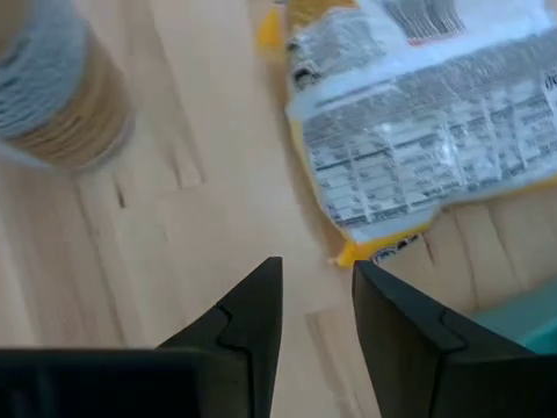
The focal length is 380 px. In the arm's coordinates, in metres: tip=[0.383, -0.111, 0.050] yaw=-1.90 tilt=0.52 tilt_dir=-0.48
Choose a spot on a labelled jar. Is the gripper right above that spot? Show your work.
Labelled jar: pixel (17, 80)
Going straight down, the gripper lands at: (296, 274)
Offset right in the image ~ -0.080 m
Offset up in the image ~ 0.049 m
Image right, in the arm's axes = (cos(yaw), sin(yaw)) = (cos(-1.90), sin(-1.90)) = (-0.323, -0.946)
Image up, in the arm's axes = (-sin(yaw), cos(yaw)) = (0.946, -0.323)
Move = offset right * image right + offset up * image up = -0.080 * (-0.323, -0.946) + 0.049 * (0.946, -0.323) = (0.072, 0.060) m
Target = tip + move = (0.383, -0.111) + (0.072, 0.060) = (0.455, -0.051) m
Length of the move = sqrt(0.072**2 + 0.060**2) = 0.094 m
Lined up (within 0.02 m)? 0.094 >= 0.02, so no
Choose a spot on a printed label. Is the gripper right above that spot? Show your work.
Printed label: pixel (447, 128)
Going straight down, the gripper lands at: (296, 274)
Offset right in the image ~ 0.050 m
Offset up in the image ~ 0.052 m
Image right, in the arm's axes = (cos(yaw), sin(yaw)) = (cos(-1.90), sin(-1.90)) = (-0.323, -0.946)
Image up, in the arm's axes = (-sin(yaw), cos(yaw)) = (0.946, -0.323)
Move = offset right * image right + offset up * image up = 0.050 * (-0.323, -0.946) + 0.052 * (0.946, -0.323) = (0.033, -0.064) m
Target = tip + move = (0.383, -0.111) + (0.033, -0.064) = (0.416, -0.175) m
Length of the move = sqrt(0.033**2 + (-0.064)**2) = 0.072 m
Lined up (within 0.02 m)? 0.072 >= 0.02, so no
